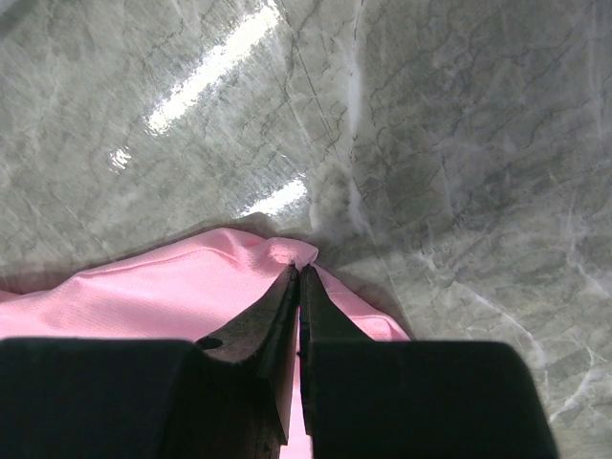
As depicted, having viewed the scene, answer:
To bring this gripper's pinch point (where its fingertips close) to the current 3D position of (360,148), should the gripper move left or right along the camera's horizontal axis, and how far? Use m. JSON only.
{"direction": "right", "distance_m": 0.020}

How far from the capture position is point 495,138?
10.6cm

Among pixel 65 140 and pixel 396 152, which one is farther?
pixel 65 140

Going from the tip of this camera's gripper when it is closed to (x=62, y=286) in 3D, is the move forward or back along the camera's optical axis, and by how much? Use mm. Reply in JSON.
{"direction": "forward", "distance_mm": 41}

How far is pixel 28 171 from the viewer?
15.0 cm

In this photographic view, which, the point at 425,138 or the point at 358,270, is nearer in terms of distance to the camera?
the point at 425,138

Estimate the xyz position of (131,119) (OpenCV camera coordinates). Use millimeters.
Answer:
(-61, -36, 125)

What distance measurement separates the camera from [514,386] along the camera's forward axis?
1.24 inches

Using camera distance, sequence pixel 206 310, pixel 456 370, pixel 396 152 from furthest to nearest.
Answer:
1. pixel 206 310
2. pixel 396 152
3. pixel 456 370

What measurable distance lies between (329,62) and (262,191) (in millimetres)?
50

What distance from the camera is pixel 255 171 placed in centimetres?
12.9

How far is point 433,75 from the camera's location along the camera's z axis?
0.099 m

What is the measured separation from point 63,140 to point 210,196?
0.057m

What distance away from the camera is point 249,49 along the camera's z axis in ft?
0.340

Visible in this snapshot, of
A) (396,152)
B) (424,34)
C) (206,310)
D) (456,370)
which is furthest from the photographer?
(206,310)

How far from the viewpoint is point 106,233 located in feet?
0.538

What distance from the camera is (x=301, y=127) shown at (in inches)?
4.54

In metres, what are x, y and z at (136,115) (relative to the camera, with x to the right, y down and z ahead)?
(-0.059, -0.037, 0.124)

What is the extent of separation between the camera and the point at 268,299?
0.105 metres

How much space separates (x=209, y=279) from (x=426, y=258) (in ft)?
0.310

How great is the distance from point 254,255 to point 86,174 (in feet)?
0.237

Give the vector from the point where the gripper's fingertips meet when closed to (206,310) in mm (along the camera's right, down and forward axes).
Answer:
(-47, 22, 35)

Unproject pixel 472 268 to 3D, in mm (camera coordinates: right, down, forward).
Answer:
(58, 15, 136)

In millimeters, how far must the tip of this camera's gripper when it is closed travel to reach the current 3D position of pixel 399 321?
50

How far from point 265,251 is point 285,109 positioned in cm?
5.9

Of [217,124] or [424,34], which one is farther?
[217,124]
